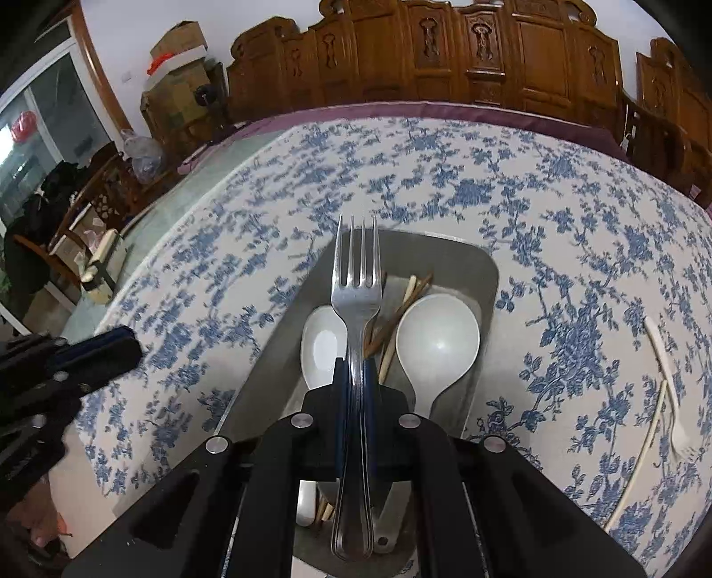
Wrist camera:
the metal tray seen at (484, 276) depth from viewpoint	17.0 centimetres
the metal fork seen at (356, 284) depth from viewpoint	14.7 centimetres
pixel (365, 127) depth from viewpoint	48.9 centimetres
pixel (182, 153) depth from viewpoint	125.0 centimetres
pixel (260, 78) depth from viewpoint	114.6 centimetres
pixel (475, 115) depth from viewpoint	71.9 centimetres
pixel (487, 360) distance from viewpoint	17.6 centimetres
Euclidean distance the metal tray seen at (484, 276) to pixel (417, 226)	12.0 centimetres
